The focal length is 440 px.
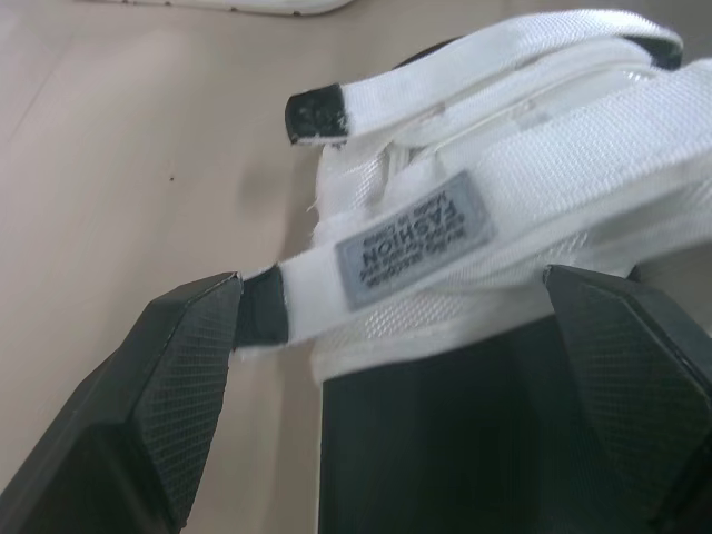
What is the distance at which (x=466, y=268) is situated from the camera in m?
0.094

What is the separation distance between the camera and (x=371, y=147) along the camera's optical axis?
13.2 centimetres

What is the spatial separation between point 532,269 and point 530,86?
0.178ft

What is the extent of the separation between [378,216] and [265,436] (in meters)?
0.073

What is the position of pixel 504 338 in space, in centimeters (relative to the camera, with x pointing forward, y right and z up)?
(10.7, 3.5, -1.8)

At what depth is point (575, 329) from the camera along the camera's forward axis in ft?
0.289

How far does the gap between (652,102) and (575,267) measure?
3.8 centimetres

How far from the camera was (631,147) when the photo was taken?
8.8cm

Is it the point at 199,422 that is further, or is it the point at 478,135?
the point at 478,135

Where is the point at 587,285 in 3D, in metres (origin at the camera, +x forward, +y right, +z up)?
(0.084, 0.044, -0.004)

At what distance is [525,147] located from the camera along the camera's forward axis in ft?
0.315

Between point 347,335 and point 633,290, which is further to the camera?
point 347,335

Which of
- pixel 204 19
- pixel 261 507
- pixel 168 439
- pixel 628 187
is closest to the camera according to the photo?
pixel 168 439

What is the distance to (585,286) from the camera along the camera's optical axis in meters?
0.085

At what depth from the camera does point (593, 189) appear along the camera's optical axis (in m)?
0.086

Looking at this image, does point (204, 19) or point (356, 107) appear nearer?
point (356, 107)

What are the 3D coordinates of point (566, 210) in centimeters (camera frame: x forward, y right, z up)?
(8.7, 4.1, 1.0)

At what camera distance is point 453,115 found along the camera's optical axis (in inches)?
4.85

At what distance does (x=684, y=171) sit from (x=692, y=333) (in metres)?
0.038

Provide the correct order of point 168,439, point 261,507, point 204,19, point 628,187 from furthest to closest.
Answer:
1. point 204,19
2. point 261,507
3. point 628,187
4. point 168,439

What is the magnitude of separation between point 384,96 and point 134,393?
106 mm

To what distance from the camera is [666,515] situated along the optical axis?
0.064 metres
